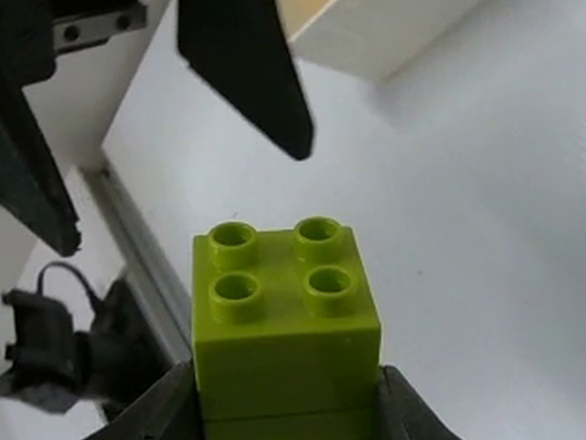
**From where this photo was taken, how far away is the point at (374, 241)? No need to be exact.**
Approximately 508 mm

**Taking the point at (306, 338) as the closer one, how much farther is the point at (156, 376)? No need to be exact.**
Approximately 543 mm

**What's the straight distance from the point at (325, 366) over to the point at (156, 376)? No need to be exact.**
Approximately 567 mm

**Determine whether the point at (391, 162) is located at a distance greater than 280 mm from the camera. Return a boolean.**
True

**Please report the distance between the lens and the point at (439, 387). No need to be exact.**
Approximately 441 mm

**please estimate depth for the point at (541, 156)
No need to be exact.**
Approximately 424 mm

